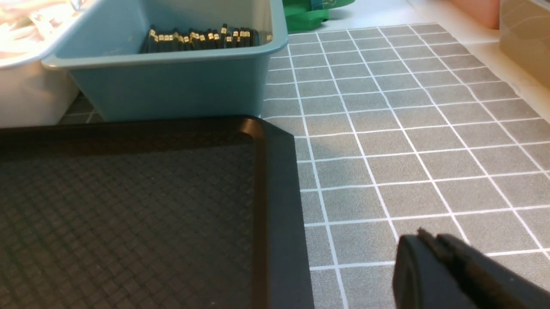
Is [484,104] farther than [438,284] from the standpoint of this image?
Yes

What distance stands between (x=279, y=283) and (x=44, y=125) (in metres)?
0.328

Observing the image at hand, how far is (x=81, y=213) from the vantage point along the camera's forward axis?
32.8 cm

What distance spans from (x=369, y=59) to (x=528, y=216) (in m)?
0.299

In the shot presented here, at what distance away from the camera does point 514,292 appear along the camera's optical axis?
0.078 meters

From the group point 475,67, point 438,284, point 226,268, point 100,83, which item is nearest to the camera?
point 438,284

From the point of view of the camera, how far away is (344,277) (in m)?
0.276

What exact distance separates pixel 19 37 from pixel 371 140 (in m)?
0.360

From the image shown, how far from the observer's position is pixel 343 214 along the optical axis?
322 mm

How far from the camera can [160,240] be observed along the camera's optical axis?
30.1 cm

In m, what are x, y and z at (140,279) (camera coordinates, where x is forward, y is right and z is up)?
(0.275, -0.100, -0.083)

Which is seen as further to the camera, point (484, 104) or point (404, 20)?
point (404, 20)

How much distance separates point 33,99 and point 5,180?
3.30 inches

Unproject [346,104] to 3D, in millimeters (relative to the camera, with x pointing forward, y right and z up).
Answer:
(451, 74, 66)

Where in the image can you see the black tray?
[279,206]

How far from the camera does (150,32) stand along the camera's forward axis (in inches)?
23.07

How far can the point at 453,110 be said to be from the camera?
43.2cm

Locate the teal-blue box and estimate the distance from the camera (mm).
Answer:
(172, 86), 380 mm

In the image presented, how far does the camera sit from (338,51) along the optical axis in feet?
1.841
